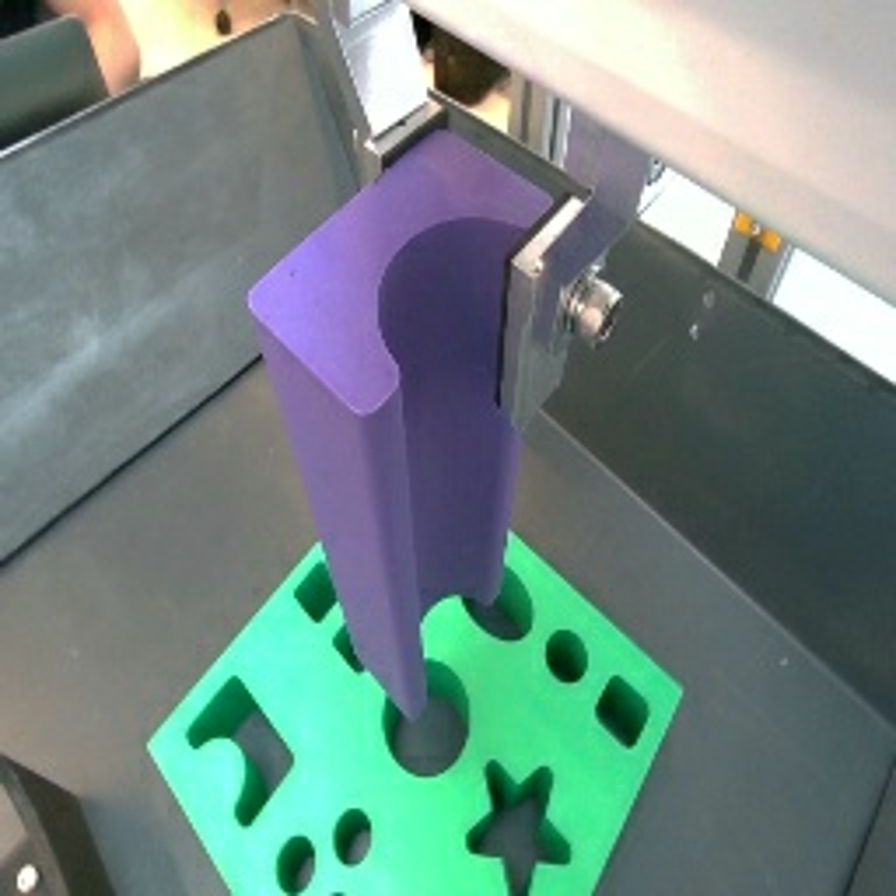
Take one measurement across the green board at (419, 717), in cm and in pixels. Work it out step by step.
True size ≈ 29.9 cm
Edges: (173, 717), (670, 717)
Size in the image = 670 - 173 = 497 px
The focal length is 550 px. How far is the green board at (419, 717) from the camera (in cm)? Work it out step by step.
Distance from the camera = focal length * true size / size in the image = 550 * 29.9 / 497 = 33.1 cm
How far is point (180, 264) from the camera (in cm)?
50.1
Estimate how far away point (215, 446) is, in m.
0.490
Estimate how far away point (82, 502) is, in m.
0.465
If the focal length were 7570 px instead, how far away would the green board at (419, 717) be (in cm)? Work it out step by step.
Distance from the camera = focal length * true size / size in the image = 7570 * 29.9 / 497 = 455.4 cm
